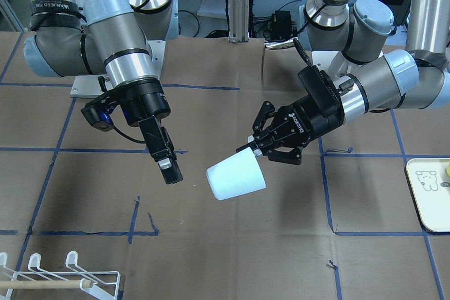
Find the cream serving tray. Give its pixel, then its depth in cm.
(443, 201), 92.3 cm
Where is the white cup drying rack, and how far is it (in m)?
(30, 291), 0.765 m
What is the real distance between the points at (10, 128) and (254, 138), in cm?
79.3
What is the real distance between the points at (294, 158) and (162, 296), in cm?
44.7
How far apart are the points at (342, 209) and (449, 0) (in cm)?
50.0
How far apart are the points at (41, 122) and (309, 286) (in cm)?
86.8
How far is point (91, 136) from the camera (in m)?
0.979
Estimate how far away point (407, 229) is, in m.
0.878
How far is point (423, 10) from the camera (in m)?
0.650
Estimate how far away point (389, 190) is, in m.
0.941
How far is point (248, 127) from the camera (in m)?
1.015
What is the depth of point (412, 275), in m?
0.825
